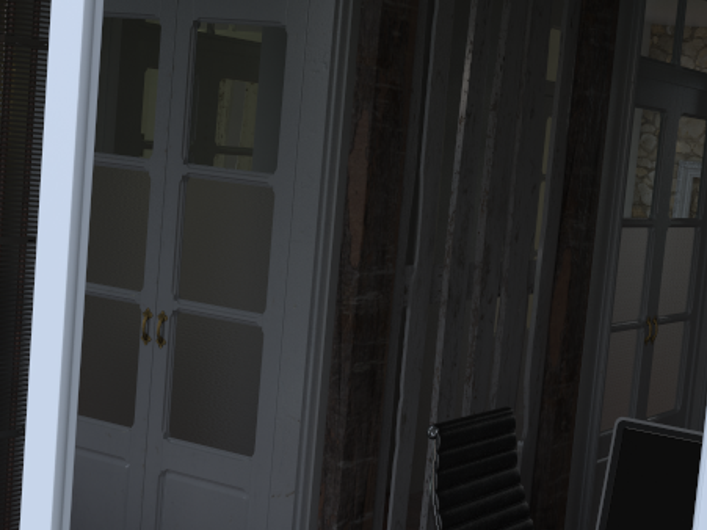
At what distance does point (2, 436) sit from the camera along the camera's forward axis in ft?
9.61

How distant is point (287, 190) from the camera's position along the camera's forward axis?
4.25 meters

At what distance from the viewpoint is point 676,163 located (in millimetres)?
5639

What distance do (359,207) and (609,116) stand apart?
4.95 feet

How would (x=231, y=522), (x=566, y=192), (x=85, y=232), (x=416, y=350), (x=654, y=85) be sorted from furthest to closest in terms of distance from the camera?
(x=654, y=85) > (x=566, y=192) > (x=231, y=522) > (x=416, y=350) > (x=85, y=232)

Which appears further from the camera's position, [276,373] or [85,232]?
[276,373]

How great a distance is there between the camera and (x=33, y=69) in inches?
113

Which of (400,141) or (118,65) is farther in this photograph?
(118,65)

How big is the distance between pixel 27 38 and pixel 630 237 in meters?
3.05

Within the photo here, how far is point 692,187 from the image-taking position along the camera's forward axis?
581 centimetres

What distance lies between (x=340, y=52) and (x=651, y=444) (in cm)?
173

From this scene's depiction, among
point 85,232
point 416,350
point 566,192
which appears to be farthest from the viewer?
point 566,192

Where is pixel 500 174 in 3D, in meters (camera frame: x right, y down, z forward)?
(0.47, -0.29, 4.42)

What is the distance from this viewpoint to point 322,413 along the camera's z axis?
4.25m

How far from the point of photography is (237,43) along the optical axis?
14.3ft

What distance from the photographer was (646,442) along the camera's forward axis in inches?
114

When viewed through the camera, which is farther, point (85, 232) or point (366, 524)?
point (366, 524)

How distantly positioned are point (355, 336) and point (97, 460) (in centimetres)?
136

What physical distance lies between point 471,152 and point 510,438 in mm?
895

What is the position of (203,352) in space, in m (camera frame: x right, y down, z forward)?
(-0.47, 0.28, 4.48)

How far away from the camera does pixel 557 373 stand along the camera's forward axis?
4854 millimetres

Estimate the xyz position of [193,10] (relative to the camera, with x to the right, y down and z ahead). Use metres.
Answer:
(-0.49, -0.79, 4.44)

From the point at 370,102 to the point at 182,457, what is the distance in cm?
144
